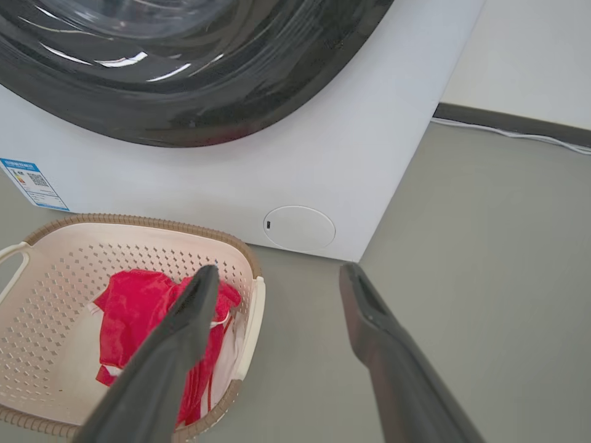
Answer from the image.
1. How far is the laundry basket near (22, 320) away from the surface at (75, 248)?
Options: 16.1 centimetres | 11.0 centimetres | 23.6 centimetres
11.0 centimetres
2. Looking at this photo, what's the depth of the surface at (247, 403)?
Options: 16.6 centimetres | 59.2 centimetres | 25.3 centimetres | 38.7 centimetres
38.7 centimetres
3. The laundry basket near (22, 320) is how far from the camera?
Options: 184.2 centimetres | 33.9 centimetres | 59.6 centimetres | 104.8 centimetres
33.9 centimetres
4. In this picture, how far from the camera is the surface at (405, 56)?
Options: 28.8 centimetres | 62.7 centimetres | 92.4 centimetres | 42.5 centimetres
28.8 centimetres
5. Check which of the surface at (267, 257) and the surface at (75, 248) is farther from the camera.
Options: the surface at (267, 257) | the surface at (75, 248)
the surface at (267, 257)
